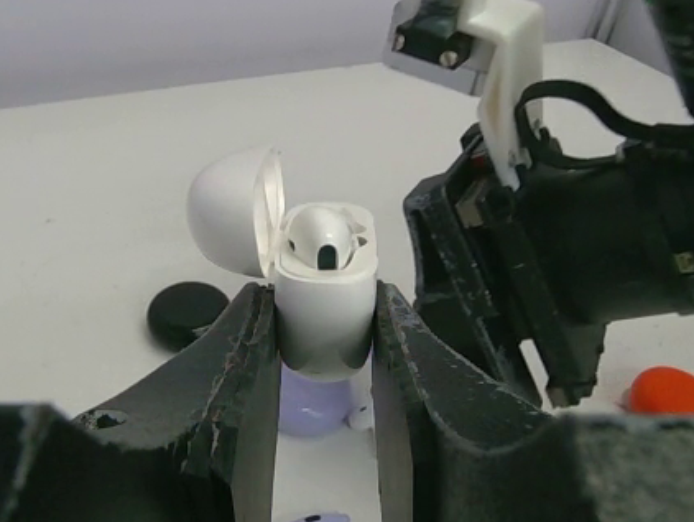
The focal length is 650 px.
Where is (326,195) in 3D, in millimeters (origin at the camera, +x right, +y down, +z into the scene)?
(-16, -52, 508)

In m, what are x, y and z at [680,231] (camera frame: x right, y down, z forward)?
(0.103, -0.009, 0.201)

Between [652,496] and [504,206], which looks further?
[504,206]

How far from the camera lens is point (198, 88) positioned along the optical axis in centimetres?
62.0

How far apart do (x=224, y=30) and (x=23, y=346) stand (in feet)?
1.308

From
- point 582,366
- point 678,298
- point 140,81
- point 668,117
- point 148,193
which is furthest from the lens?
point 668,117

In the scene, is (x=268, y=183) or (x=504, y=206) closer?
(x=268, y=183)

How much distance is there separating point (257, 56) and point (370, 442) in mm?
465

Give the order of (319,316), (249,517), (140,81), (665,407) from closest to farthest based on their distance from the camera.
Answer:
(249,517) → (319,316) → (665,407) → (140,81)

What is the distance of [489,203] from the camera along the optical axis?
8.29 inches

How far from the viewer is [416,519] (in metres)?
0.071

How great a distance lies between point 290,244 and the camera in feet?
0.419

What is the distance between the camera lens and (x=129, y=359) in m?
0.357

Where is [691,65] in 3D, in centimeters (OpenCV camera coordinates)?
(9.1, -5.2, 16.8)

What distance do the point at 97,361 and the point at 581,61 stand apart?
0.706 metres

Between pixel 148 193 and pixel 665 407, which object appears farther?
pixel 148 193

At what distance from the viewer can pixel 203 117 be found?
1.889 feet

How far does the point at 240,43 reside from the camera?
2.136ft

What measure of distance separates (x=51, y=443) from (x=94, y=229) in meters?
0.432

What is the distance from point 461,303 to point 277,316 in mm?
125

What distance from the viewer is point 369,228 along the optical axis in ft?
0.440

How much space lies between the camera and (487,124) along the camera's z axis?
214 mm

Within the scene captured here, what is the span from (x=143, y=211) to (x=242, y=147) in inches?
4.75
